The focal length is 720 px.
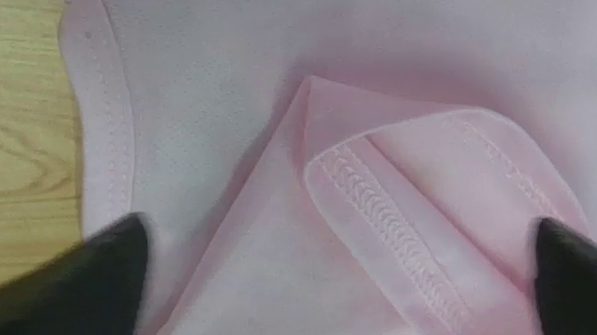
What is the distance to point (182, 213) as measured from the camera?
0.23 m

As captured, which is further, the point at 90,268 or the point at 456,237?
the point at 456,237

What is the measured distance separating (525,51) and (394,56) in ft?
0.14

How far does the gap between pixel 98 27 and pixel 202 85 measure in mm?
33

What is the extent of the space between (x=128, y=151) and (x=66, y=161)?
1.8 centimetres

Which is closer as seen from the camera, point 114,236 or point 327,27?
point 114,236

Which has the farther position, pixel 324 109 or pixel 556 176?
pixel 556 176

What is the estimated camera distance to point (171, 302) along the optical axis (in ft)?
0.81

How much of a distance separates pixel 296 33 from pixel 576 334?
0.12 metres

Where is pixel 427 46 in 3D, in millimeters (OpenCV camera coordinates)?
(39, -36, 213)

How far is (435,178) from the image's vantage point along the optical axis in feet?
0.74

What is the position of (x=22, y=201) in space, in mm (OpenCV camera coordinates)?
(-81, 10, 219)

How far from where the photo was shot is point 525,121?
23.2 centimetres

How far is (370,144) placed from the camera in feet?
0.73

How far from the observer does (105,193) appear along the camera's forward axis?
222mm

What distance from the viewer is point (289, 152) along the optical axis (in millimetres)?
224

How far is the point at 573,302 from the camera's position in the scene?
4.73 inches

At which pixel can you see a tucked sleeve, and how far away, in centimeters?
[425, 231], 22.9 centimeters
